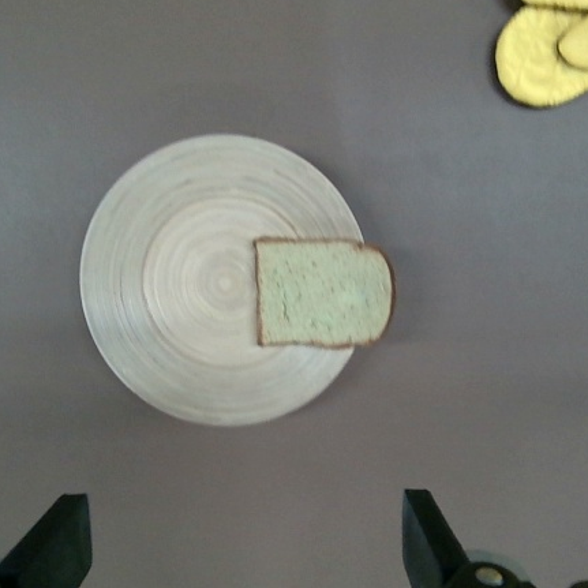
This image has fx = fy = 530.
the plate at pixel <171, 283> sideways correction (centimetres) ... left by 11
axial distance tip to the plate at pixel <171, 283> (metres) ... 0.42
